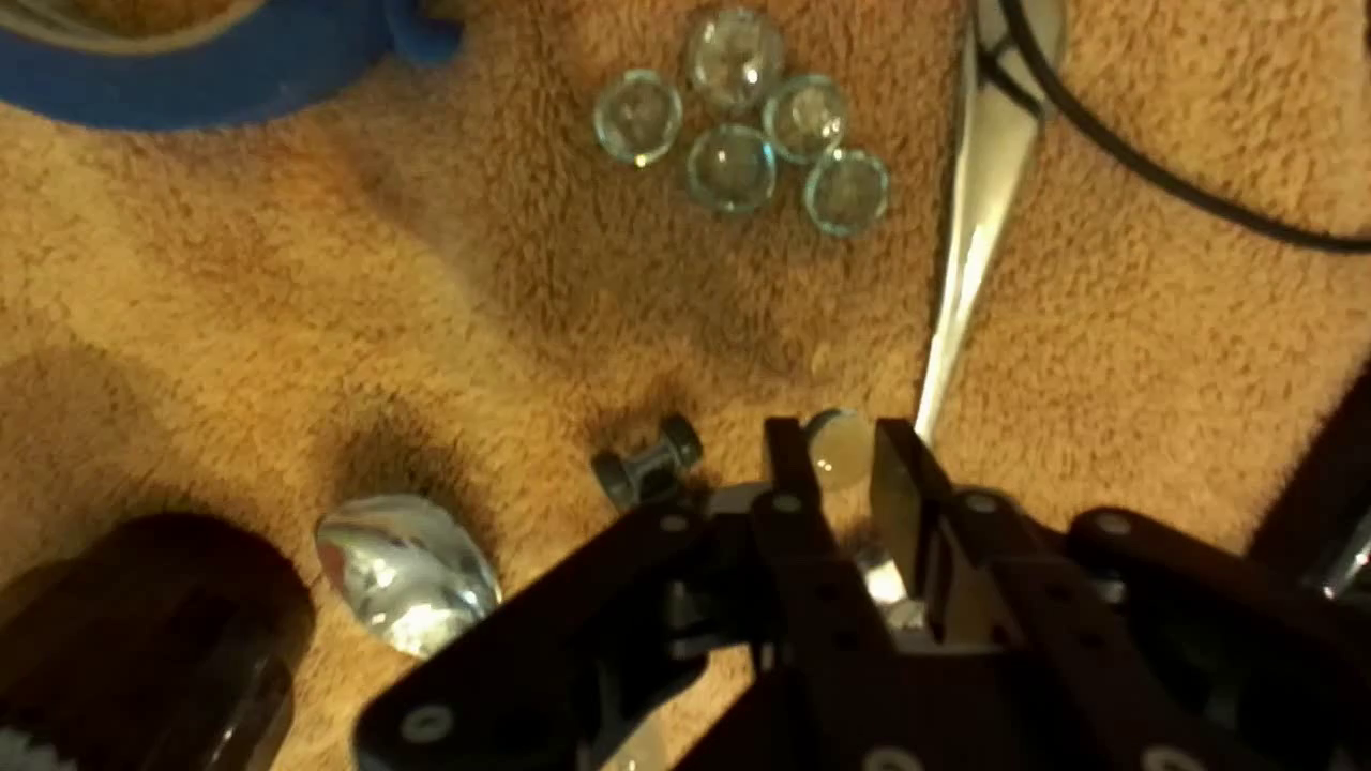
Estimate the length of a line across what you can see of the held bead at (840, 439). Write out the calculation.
Real size ≈ 2.1 cm
Edges: (834, 409), (850, 486)
Size in the image = √((850 - 834)² + (486 - 409)²) = 79 px
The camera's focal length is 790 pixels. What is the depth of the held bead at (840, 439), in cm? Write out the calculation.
Distance = focal length × real size / size in the image = 790 × 2.1 / 79 = 21.0 cm
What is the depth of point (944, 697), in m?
0.088
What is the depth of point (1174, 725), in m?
0.074
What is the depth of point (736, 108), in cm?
16.8
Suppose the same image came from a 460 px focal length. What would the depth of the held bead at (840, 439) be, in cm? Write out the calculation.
Distance = focal length × real size / size in the image = 460 × 2.1 / 79 = 12.2 cm
